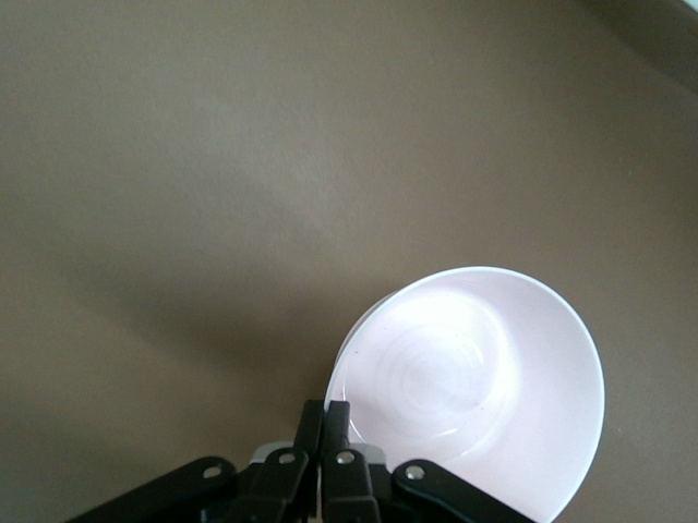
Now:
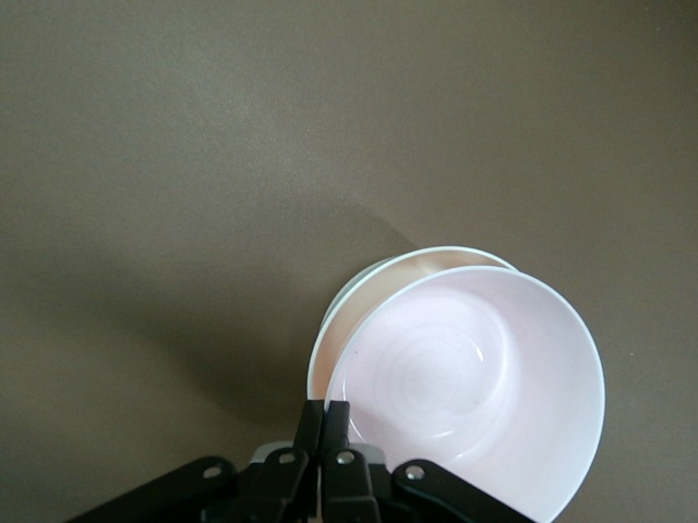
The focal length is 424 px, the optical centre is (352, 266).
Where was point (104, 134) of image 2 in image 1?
[212, 298]
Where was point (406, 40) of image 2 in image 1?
[431, 207]
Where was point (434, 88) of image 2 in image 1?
[453, 241]
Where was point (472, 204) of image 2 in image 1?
hidden
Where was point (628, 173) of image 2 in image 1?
[610, 290]
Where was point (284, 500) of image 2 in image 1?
on the gripper
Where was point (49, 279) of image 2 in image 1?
[176, 405]
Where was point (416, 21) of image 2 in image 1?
[438, 192]
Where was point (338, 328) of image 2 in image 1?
hidden
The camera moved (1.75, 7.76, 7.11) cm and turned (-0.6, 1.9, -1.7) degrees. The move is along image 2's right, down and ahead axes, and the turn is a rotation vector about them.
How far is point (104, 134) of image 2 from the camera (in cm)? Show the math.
Match in image 1: (212, 298)
Lens distortion: small
With the camera's turn undone = (212, 298) rotated by (0.6, -1.9, 1.7) degrees = (195, 289)
Shift in y = 289 − 134 = 155 px
Pixels from centre = 289 − 266 = 23 px
Depth = (focal length × move down − pixels from centre × move ahead) ÷ shift = (424 × 7.76 − 23 × 7.11) ÷ 155 = (3290.24 − 163.53) ÷ 155 = 3126.71 ÷ 155 = 20.2 cm
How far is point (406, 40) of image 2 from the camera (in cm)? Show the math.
Match in image 1: (431, 207)
Lens distortion: small
With the camera's turn undone = (431, 207) rotated by (0.6, -1.9, 1.7) degrees = (418, 205)
Shift in y = 205 − 40 = 165 px
Pixels from centre = 205 − 266 = -61 px
Depth = (focal length × move down − pixels from centre × move ahead) ÷ shift = (424 × 7.76 − (-61) × 7.11) ÷ 165 = (3290.24 − (-433.71)) ÷ 165 = 3723.95 ÷ 165 = 22.6 cm
